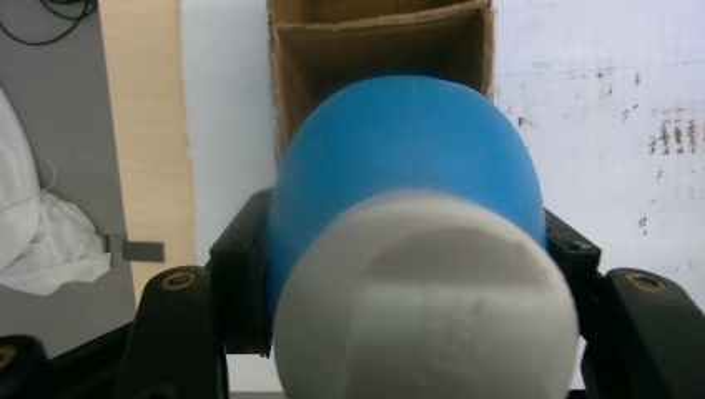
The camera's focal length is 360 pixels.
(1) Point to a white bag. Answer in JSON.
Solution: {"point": [42, 241]}
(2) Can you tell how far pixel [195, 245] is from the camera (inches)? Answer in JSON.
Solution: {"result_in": 14.4}
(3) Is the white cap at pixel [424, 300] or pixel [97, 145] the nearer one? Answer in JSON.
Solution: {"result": "white cap at pixel [424, 300]"}
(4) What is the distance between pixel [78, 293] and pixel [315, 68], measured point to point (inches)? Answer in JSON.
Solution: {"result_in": 51.1}
